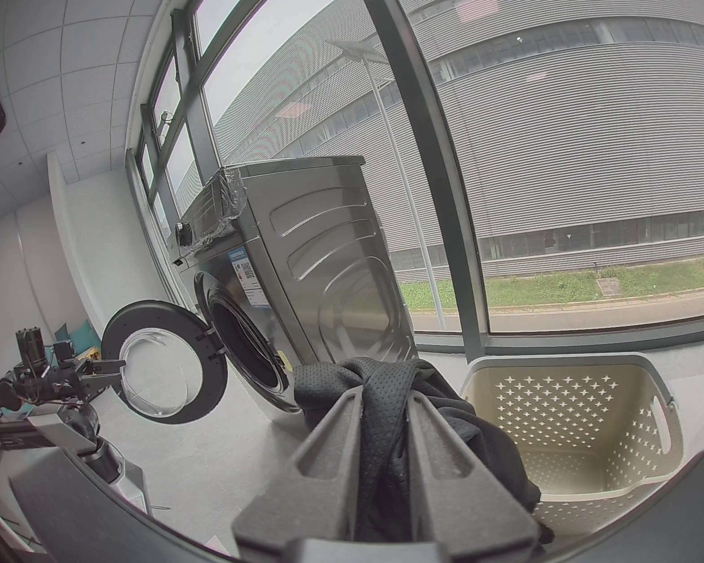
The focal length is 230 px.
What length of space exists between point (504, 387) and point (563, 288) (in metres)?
0.51

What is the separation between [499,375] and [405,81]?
791mm

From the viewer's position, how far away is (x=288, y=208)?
404 mm

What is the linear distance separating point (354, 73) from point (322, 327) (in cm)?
90.7

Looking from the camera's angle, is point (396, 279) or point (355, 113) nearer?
point (396, 279)

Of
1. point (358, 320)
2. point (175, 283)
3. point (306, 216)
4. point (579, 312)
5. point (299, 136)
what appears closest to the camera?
point (306, 216)

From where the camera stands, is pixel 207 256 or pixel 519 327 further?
pixel 519 327

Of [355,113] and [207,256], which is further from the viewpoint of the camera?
[355,113]

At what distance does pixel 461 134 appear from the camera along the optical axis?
0.62m

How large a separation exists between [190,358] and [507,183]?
1.17 metres

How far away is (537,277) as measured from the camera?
2.207ft

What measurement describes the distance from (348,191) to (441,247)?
455 millimetres

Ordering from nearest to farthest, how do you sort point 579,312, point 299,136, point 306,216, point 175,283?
1. point 306,216
2. point 579,312
3. point 299,136
4. point 175,283

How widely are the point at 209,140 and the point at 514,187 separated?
1.89 metres

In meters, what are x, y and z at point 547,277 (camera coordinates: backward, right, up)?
(-0.650, 0.678, 0.005)

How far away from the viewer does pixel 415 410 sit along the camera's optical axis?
0.259 ft

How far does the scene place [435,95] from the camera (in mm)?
580

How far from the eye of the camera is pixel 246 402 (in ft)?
3.61

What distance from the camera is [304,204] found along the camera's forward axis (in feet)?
1.43

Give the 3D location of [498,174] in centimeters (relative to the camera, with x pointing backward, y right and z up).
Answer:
(-61.5, 46.3, 34.3)

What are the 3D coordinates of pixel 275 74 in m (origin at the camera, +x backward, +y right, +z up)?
(-0.894, -0.414, 1.019)

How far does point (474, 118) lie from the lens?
573mm

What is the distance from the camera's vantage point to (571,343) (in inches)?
24.38
